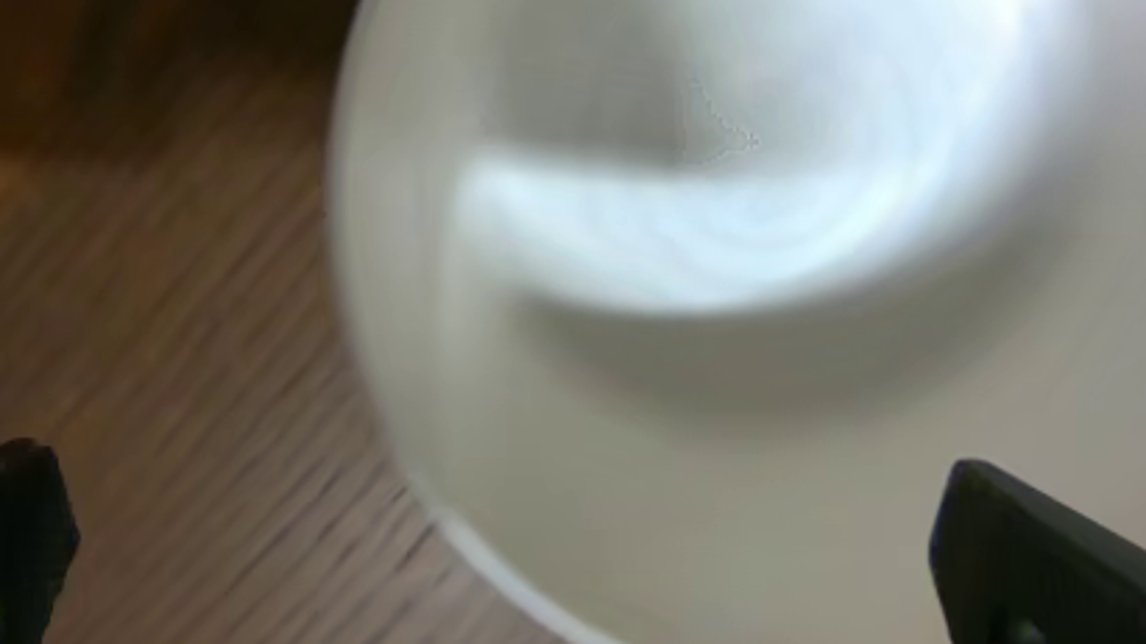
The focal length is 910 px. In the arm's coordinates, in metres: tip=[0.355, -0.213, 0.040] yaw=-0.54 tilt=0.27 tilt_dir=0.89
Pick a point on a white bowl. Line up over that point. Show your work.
White bowl: at (865, 101)
Where the gripper would land: (484, 494)
Gap right in the picture ~ 0.058 m
Gap up in the picture ~ 0.043 m
Picture right, in the arm's axes = (cos(yaw), sin(yaw)) = (cos(-0.54), sin(-0.54)) = (0.858, -0.514)
Picture up, in the arm's axes = (-sin(yaw), cos(yaw)) = (0.514, 0.858)
Move = gap right * picture right + gap up * picture up = 0.058 * (0.858, -0.514) + 0.043 * (0.514, 0.858) = (0.072, 0.007) m
New position = tip + move = (0.355, -0.213) + (0.072, 0.007) = (0.427, -0.206) m
Distance to move = sqrt(0.072**2 + 0.007**2) = 0.072 m
Already lined up (within 0.02 m)? 0.072 >= 0.02, so no
